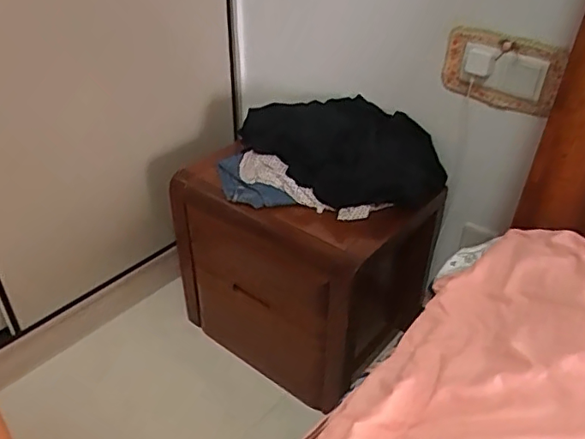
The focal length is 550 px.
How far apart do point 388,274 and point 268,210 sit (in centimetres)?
35.4

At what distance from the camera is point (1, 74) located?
166.1cm

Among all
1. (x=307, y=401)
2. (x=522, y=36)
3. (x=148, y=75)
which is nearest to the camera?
(x=522, y=36)

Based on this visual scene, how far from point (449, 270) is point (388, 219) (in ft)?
1.02

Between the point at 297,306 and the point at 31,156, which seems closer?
the point at 297,306

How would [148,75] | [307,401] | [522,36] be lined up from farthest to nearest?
[148,75] > [307,401] > [522,36]

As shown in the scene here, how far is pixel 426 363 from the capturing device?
722 mm

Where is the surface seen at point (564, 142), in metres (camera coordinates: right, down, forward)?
(0.461, -0.130, 0.916)

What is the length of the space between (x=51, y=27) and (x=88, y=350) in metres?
0.95

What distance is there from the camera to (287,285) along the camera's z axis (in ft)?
4.03

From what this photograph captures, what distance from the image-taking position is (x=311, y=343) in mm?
1246

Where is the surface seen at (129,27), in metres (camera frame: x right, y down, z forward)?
(-0.461, -0.546, 1.588)

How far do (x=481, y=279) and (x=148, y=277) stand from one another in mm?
965

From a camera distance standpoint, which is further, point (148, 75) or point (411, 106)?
point (148, 75)

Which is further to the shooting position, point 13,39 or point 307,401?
point 13,39

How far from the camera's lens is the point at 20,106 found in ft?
5.31

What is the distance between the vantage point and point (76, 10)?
163.6cm

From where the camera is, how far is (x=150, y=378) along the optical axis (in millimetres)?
1596

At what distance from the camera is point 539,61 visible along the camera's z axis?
1.03 metres

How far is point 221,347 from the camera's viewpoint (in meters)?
1.56

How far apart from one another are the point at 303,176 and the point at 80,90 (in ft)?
2.54

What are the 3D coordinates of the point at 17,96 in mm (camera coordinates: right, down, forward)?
(-800, -358, 1645)

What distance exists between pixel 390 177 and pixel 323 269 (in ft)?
0.87
